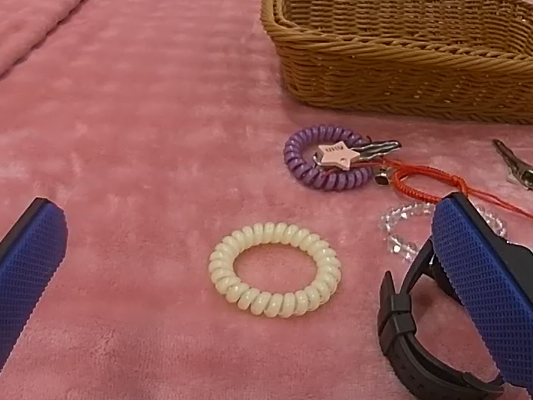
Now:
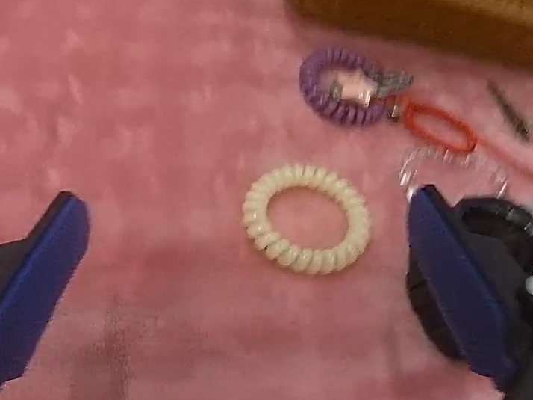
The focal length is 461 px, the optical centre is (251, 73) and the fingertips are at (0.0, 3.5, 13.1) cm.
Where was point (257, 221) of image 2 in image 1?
[219, 269]
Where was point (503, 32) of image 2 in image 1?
[504, 87]
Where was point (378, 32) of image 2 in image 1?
[374, 109]
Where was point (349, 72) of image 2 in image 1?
[333, 144]
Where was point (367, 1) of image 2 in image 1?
[355, 78]
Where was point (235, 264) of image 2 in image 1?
[195, 306]
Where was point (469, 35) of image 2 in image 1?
[469, 97]
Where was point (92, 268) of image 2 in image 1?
[66, 302]
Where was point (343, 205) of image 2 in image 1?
[314, 258]
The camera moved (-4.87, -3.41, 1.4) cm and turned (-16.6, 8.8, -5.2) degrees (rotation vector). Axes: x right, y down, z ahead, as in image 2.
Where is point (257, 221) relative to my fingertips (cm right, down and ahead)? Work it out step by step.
Same point in image 1: (219, 269)
Lens distortion: large, but it mostly cancels out here
Corrected for the turn = (219, 269) rotated by (16.6, -8.8, 5.2) degrees = (140, 121)
Shift in x = 140 - 257 = -117 px
Pixels from centre = 140 - 251 = -111 px
Depth = (focal length × move right - pixels from centre × move ahead) / shift = (461 × (-4.87) - (-111) × 1.4) / (-117) = (-2245.07 - (-155.4)) / (-117) = -2089.67 / (-117) = 17.9 cm
Right of the camera ≈ 0.2 cm
Down from the camera ≈ 6.0 cm
From the fingertips = (right, down, depth) - fingertips = (0.2, 6.0, 17.9) - (0.0, 3.5, 13.1) = (0.2, 2.5, 4.8) cm
If I closed now, would that point be between the fingertips? no
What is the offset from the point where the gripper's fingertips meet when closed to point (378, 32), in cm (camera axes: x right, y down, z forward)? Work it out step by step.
Same point in image 1: (374, 109)
Lens distortion: small
Corrected for the turn = (374, 109) rotated by (16.6, -8.8, 5.2) degrees = (304, -17)
Shift in x = 304 - 378 = -74 px
Pixels from centre = 304 - 251 = 53 px
Depth = (focal length × move right - pixels from centre × move ahead) / shift = (461 × (-4.87) - 53 × 1.4) / (-74) = (-2245.07 - 74.2) / (-74) = -2319.27 / (-74) = 31.3 cm
Right of the camera ≈ 8.9 cm
Down from the camera ≈ -2.9 cm
From the fingertips = (right, down, depth) - fingertips = (8.9, -2.9, 31.3) - (0.0, 3.5, 13.1) = (8.9, -6.4, 18.2) cm
If I closed now, would that point be between the fingertips? no
